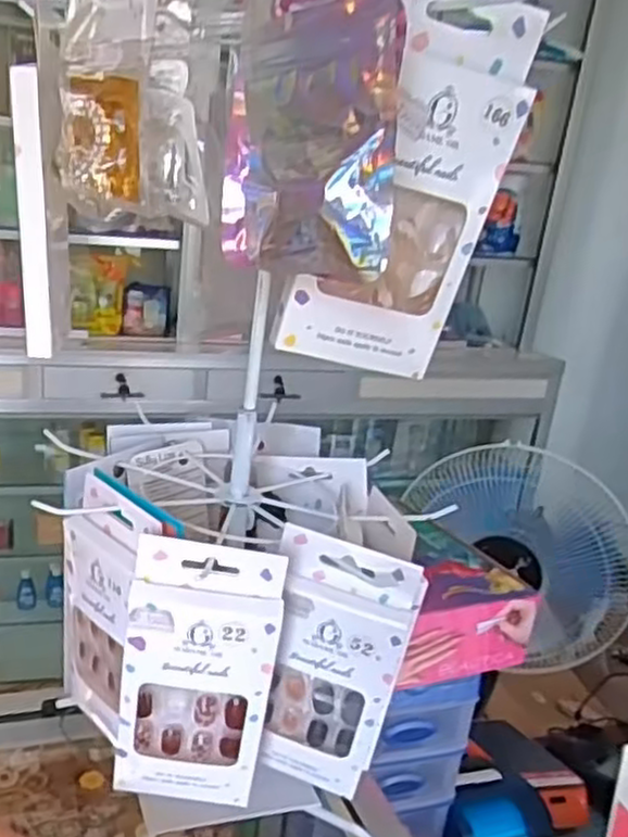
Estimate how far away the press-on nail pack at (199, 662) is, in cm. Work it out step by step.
Edge pixels: (214, 546), (179, 799)
Real span ≈ 12.0 cm
Apparent span = √((214 - 179)² + (799 - 546)²) = 255 px
Focal length ≈ 790 px
Distance from the camera = focal length · real span / apparent span = 790 · 12.0 / 255 = 37.2 cm
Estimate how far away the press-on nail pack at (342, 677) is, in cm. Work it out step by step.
Edge pixels: (359, 546), (286, 774)
Real span ≈ 11.9 cm
Apparent span = √((359 - 286)² + (774 - 546)²) = 239 px
Distance from the camera = focal length · real span / apparent span = 790 · 11.9 / 239 = 39.3 cm
